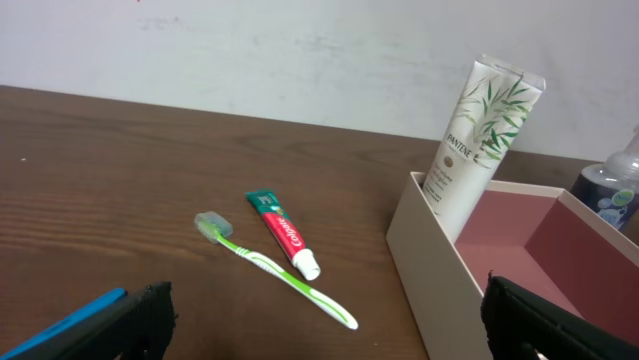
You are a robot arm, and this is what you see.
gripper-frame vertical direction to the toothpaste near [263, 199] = down
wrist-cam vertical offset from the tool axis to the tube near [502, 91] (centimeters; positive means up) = 2.7
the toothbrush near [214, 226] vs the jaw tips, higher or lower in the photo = higher
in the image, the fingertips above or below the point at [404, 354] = above
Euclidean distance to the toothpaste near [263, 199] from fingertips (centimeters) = 28.8
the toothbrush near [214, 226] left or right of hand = left
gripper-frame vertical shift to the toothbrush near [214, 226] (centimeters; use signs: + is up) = -11.2
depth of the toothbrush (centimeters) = 32.4
